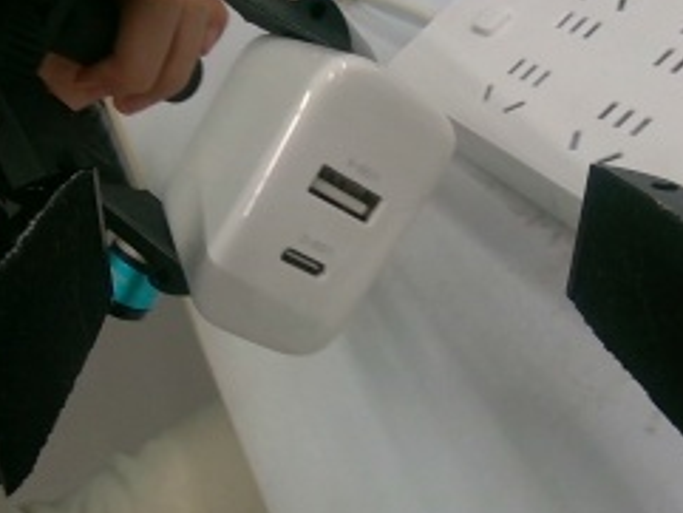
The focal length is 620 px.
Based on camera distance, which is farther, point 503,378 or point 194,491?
point 194,491

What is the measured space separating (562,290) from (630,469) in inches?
2.35

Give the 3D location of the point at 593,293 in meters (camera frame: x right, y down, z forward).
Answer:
(0.043, 0.006, 0.108)

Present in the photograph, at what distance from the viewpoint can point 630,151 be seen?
19.8cm

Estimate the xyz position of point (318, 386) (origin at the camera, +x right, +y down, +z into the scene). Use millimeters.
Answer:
(-9, 51, 244)

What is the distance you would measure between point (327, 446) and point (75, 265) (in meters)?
0.156

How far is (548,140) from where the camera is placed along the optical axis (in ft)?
0.703

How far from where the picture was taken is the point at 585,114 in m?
0.212

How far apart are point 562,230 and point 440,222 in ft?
0.155

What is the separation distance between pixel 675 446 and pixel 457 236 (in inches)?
4.00

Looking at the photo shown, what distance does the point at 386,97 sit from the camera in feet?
0.301

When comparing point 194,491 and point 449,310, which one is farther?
point 194,491

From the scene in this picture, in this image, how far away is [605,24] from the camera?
22.7 cm

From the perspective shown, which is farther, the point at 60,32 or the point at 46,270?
the point at 60,32

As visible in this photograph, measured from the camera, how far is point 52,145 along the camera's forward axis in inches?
5.53

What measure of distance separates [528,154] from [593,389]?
79mm

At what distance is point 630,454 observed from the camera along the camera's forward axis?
185mm

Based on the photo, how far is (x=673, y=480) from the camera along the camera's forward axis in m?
0.178

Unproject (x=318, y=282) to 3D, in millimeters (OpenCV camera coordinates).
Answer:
(-4, 4, 99)

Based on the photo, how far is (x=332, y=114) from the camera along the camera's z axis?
92 mm

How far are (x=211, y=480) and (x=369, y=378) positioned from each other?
19.5cm

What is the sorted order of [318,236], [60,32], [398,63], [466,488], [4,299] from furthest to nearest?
[398,63] → [466,488] → [60,32] → [318,236] → [4,299]

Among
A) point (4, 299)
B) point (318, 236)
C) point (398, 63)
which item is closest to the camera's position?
point (4, 299)
